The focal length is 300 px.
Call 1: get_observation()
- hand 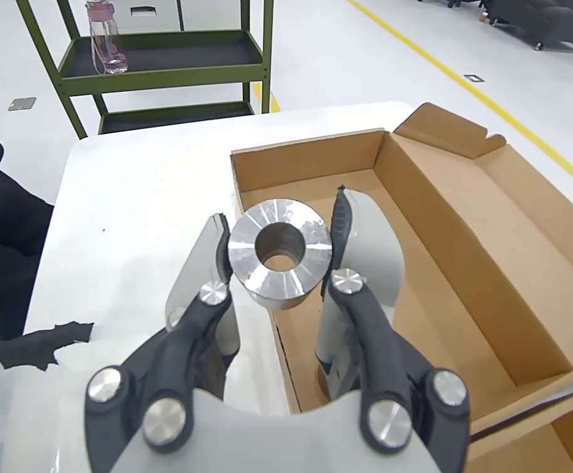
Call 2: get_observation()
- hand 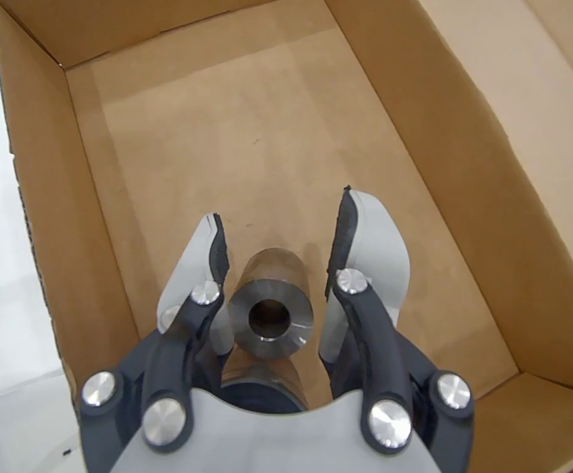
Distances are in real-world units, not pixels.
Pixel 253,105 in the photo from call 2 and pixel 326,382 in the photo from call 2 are 18.0 cm apart.
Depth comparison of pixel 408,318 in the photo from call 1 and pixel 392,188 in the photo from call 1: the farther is pixel 392,188 in the photo from call 1.
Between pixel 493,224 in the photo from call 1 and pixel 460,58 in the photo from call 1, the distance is 242.2 cm.
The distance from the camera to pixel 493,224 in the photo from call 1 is 32.5 cm.
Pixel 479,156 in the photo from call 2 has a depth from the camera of 14.6 cm.
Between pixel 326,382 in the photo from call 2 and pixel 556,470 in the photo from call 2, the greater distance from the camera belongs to pixel 326,382 in the photo from call 2.
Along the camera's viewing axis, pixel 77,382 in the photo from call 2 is 11.7 cm out.
